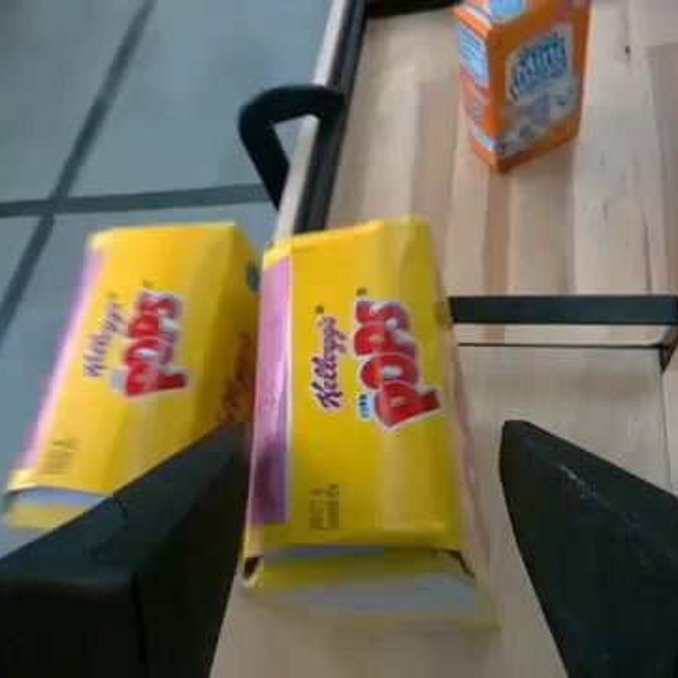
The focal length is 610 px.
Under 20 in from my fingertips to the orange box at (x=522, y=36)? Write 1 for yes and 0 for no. 1
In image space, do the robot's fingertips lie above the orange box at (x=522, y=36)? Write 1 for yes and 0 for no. 0
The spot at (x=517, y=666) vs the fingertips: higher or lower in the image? lower
